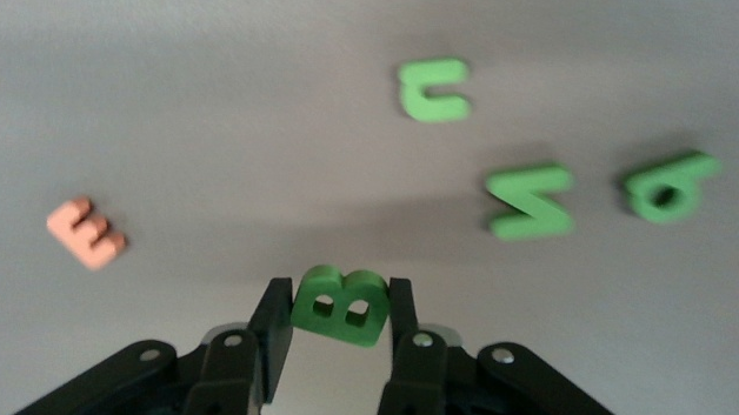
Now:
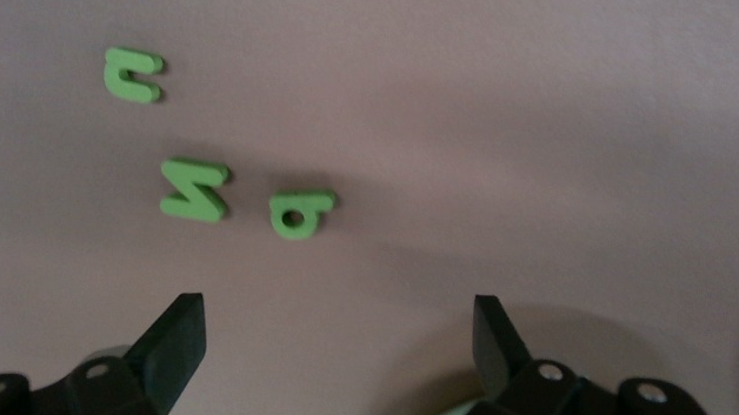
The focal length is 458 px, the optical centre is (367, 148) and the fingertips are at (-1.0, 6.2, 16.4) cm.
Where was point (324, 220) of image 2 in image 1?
[710, 187]
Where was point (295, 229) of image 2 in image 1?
[672, 209]
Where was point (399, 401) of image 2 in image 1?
out of view
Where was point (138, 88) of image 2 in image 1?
[445, 103]
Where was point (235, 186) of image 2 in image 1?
[578, 182]
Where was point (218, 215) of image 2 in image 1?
[570, 221]
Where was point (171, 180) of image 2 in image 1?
[503, 198]
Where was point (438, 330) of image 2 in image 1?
out of view
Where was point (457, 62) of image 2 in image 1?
out of view
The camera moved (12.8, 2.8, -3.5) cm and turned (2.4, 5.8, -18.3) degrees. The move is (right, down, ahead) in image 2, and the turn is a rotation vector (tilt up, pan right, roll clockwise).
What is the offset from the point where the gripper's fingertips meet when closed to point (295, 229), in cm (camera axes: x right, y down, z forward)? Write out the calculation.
Same point in image 1: (672, 209)
Lens distortion: small
Corrected for the turn = (672, 209) rotated by (-2.4, -5.8, 18.3) degrees = (577, 306)
Disparity in x = 577 - 295 = 282 px
Pixels from centre = 577 - 367 = 210 px
Depth = (focal length * move right - pixels from centre * move ahead) / disparity = (458 * 12.8 - 210 * (-3.5)) / 282 = (5862.4 - (-735)) / 282 = 6597.4 / 282 = 23.4 cm
Right of the camera = (x - centre x) * depth / focal length = (295 - 367) * 23.4 / 458 = -3.7 cm
Down from the camera = (y - centre y) * depth / focal length = (229 - 148) * 23.4 / 458 = 4.1 cm
From the fingertips = (right, down, depth) - fingertips = (-3.7, 4.1, 23.4) - (-1.0, 6.2, 16.4) = (-2.7, -2.1, 7.0) cm
Between the fingers? no
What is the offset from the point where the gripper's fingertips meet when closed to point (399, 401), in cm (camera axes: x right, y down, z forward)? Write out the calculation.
Same point in image 1: out of view, so can't triangulate
Depth by eye: about 27.1 cm
Right of the camera: about 1.9 cm
Down from the camera: about 15.2 cm
From the fingertips = (right, down, depth) - fingertips = (1.9, 15.2, 27.1) - (-1.0, 6.2, 16.4) = (2.9, 9.0, 10.7) cm
Between the fingers? no
